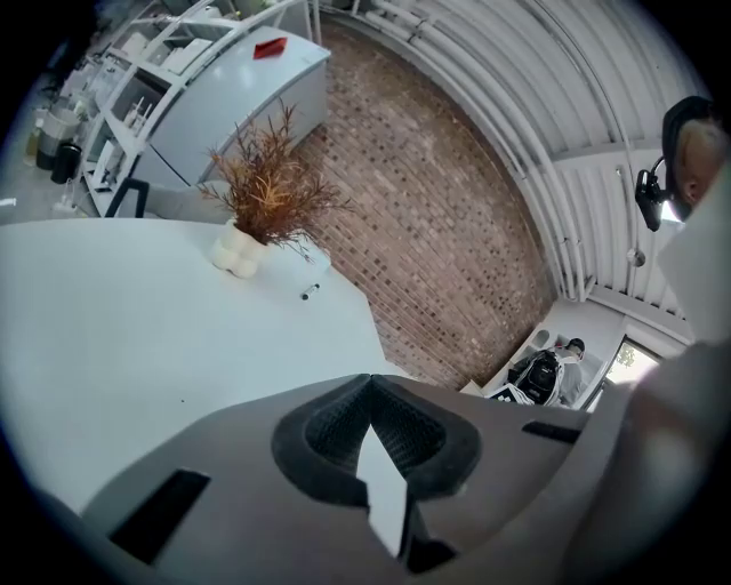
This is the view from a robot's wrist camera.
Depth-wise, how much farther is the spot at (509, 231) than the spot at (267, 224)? 1157 mm
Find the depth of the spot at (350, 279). 1331 mm
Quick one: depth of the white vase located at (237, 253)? 257 mm
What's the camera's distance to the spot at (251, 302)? 270 mm
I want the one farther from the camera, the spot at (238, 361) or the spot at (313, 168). The spot at (313, 168)
